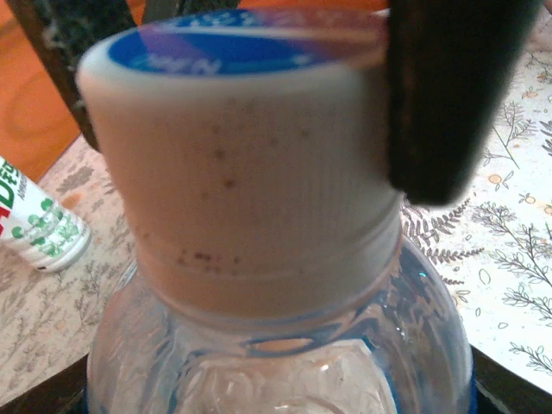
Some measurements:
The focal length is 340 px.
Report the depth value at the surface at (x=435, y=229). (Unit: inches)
9.2 in
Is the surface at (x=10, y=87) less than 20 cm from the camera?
Nope
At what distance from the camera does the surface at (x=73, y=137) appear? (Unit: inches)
25.7 in
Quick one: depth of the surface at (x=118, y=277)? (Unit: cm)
31.5 cm
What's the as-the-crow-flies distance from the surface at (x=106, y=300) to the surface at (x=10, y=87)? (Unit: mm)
481 mm
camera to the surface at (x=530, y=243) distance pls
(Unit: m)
0.204 m
